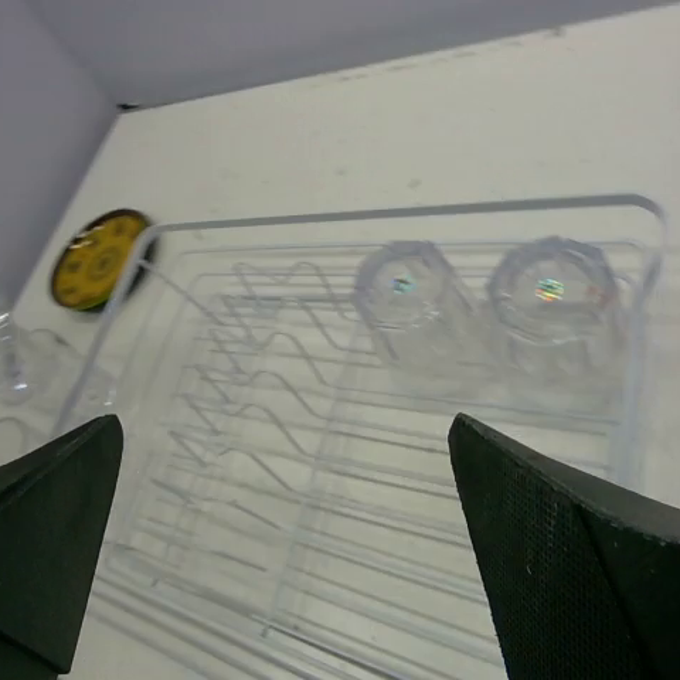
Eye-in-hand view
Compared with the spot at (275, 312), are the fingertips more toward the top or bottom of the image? bottom
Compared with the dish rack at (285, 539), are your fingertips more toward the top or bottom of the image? top
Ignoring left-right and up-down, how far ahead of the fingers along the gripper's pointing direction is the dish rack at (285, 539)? 7.9 cm
